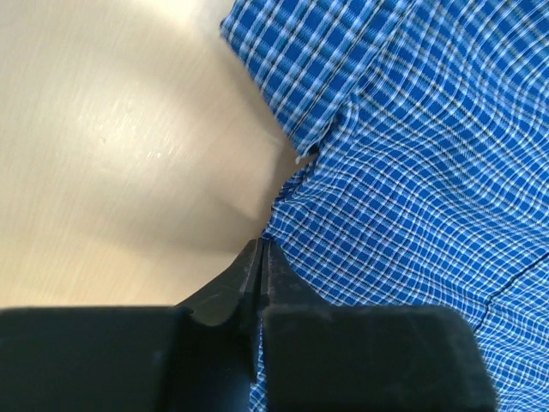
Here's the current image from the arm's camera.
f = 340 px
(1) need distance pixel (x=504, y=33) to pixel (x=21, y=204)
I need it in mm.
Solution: Approximately 194 mm
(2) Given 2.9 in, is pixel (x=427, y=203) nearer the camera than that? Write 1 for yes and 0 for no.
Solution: 0
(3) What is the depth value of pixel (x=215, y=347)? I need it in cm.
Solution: Approximately 5.3 cm
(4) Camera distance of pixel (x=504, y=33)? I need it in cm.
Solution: Approximately 12.1 cm
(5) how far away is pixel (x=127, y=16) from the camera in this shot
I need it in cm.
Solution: Approximately 10.8 cm
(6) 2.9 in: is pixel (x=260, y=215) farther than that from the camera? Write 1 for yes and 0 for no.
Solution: 1
